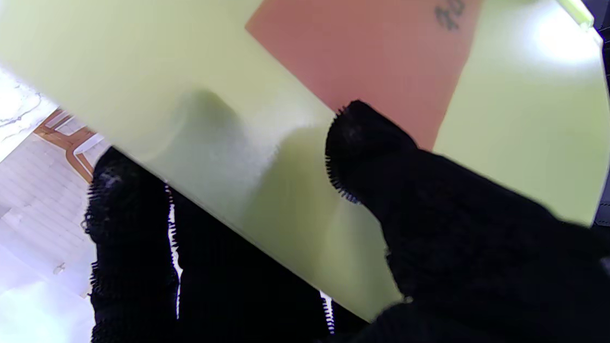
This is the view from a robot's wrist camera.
point (51,143) vs point (390,139) depth delta - 0.431 metres.
the folder at pixel (209,134) camera depth - 0.088 metres.
point (302,253) depth from viewpoint - 0.094 metres.
point (146,43) depth (from camera) - 0.083 metres.
